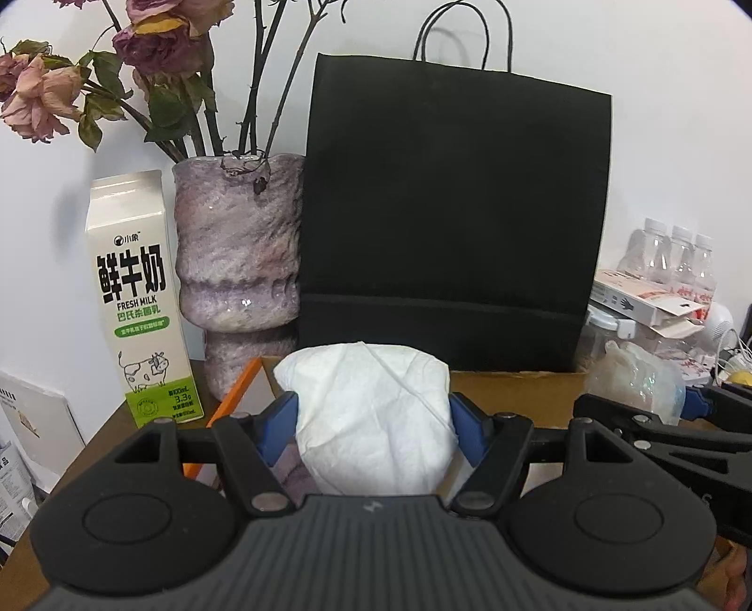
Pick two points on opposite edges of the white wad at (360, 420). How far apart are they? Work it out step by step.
Real span: about 6.3 cm
Edge pixels: (296, 428), (450, 411)
Apparent span = sqrt((450 - 296)^2 + (428 - 411)^2) = 155 px
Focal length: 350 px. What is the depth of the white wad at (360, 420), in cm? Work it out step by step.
Distance from the camera = focal length * real span / apparent span = 350 * 6.3 / 155 = 14.2 cm
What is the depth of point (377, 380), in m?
0.15
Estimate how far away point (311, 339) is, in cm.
29.4
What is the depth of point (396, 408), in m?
0.14
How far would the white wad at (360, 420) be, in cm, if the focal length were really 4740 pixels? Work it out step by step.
Distance from the camera = focal length * real span / apparent span = 4740 * 6.3 / 155 = 192.7 cm
